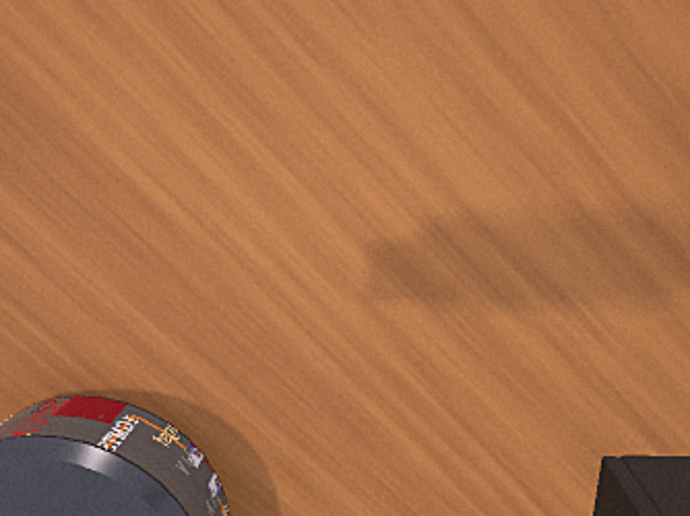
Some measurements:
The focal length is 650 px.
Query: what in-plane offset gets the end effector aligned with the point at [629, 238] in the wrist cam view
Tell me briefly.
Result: 8 centimetres to the right and 2 centimetres up.
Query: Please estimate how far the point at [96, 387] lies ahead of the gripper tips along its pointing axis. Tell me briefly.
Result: 11 centimetres.
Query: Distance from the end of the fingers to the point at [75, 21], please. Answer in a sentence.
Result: The point at [75, 21] is 15 centimetres away.
